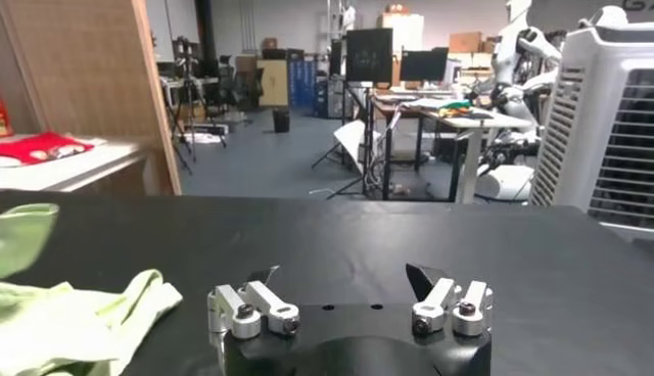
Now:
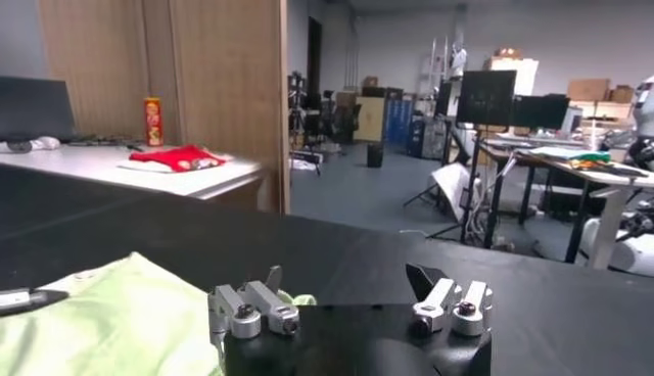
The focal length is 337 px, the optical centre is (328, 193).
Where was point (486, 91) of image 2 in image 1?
[369, 49]
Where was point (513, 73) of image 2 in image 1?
[390, 30]
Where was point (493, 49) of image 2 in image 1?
[383, 5]
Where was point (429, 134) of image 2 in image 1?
[331, 94]
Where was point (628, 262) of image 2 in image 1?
[495, 190]
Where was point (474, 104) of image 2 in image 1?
[360, 63]
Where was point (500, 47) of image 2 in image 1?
[389, 3]
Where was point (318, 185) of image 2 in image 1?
[225, 157]
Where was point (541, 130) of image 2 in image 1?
[426, 82]
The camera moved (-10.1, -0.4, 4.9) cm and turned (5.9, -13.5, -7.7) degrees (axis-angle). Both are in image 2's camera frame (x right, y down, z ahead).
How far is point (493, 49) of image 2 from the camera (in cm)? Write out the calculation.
Match in image 1: (383, 5)
Lens distortion: small
With the camera's turn undone = (383, 5) rotated by (-5.9, 13.5, 7.7) degrees = (488, 50)
Parallax in x = 488 − 493 = -5 px, too small to triangulate
Depth ≈ 660.3 cm
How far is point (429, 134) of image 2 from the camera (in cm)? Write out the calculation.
Match in image 1: (331, 94)
Lens distortion: small
With the camera's turn undone = (331, 94) rotated by (-5.9, 13.5, 7.7) degrees = (422, 135)
Parallax in x = 422 − 429 = -7 px, too small to triangulate
Depth ≈ 625.6 cm
